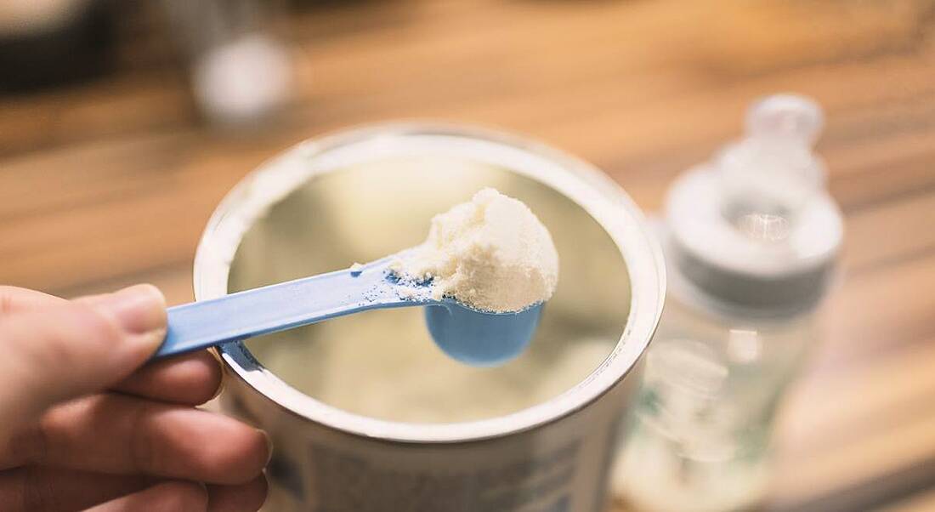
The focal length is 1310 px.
shallower of the bottle cap at column 757, row 216 and the blue plastic scoop at column 348, row 298: blue plastic scoop
the blue plastic scoop at column 348, row 298–the bottle cap at column 757, row 216 distance (centimetres): 15.1
point column 801, row 272 camera distance (centimetres): 37.4
